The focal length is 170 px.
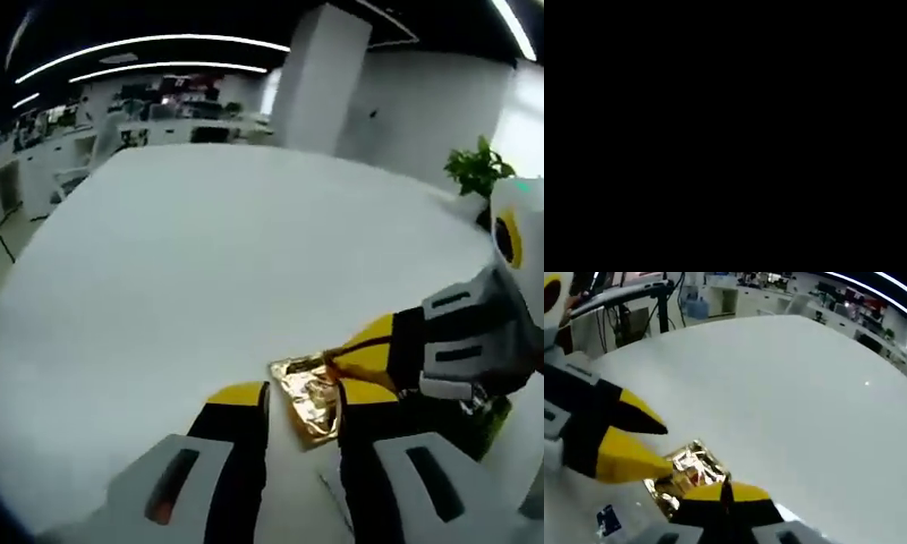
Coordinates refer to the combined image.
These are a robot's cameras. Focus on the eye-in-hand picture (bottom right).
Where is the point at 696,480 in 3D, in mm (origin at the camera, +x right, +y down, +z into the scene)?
(-23, 58, 121)

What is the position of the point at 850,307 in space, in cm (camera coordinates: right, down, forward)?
(311.6, -253.2, 271.7)

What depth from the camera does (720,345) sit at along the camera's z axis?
317mm

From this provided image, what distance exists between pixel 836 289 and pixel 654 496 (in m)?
5.252

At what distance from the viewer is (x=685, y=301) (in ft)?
9.290

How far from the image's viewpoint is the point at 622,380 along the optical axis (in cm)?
21.7

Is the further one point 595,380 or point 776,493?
point 776,493

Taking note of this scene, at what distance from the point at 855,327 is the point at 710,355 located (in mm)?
2101

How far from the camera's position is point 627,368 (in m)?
0.242

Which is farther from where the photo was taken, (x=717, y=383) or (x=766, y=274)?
(x=766, y=274)

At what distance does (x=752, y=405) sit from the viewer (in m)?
0.193

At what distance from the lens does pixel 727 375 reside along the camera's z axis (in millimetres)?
236

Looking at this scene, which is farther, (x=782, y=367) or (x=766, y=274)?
(x=766, y=274)

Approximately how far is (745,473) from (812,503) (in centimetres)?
6.6

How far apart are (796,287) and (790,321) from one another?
486.0cm

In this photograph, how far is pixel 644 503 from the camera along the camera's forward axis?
103mm

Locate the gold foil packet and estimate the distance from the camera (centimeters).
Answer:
(684, 472), 12.6 centimeters

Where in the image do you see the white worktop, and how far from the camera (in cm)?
(809, 410), 19.4 cm

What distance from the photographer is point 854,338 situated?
4.762ft
